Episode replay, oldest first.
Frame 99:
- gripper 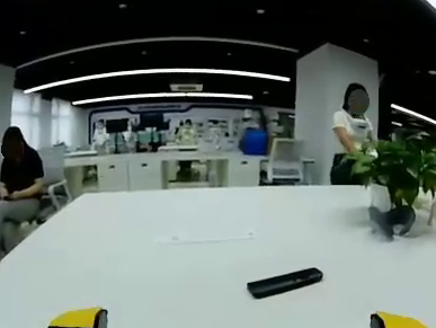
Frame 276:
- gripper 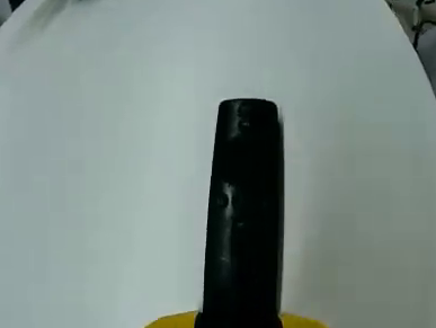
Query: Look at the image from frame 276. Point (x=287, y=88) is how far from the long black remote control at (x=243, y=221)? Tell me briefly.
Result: Around 10.7 cm.
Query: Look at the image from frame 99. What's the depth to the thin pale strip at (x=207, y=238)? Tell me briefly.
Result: 58.7 cm, roughly.
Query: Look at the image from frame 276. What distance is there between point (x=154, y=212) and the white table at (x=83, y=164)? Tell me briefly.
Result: Approximately 7.6 cm.
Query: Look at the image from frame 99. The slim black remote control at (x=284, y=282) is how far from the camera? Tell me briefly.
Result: Maybe 36.9 cm.
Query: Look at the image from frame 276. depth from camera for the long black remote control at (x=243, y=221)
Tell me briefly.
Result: Depth: 11.6 cm.
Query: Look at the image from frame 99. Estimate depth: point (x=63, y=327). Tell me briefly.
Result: Somewhere near 6.6 cm.
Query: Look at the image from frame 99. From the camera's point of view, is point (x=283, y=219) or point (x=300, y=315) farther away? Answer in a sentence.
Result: Point (x=283, y=219) lies farther out.
